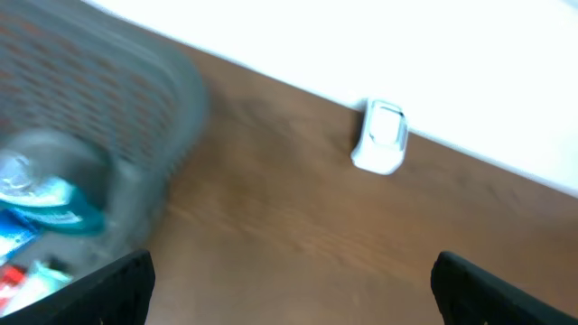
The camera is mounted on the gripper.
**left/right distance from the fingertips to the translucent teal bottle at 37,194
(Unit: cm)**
Left: 23.2 centimetres

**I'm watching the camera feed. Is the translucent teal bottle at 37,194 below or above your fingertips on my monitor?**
Above

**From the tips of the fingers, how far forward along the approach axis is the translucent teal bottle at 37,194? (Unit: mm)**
Roughly 154 millimetres

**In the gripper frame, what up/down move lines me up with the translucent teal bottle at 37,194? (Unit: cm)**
Down: 7.1 centimetres

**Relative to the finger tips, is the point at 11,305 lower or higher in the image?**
Lower

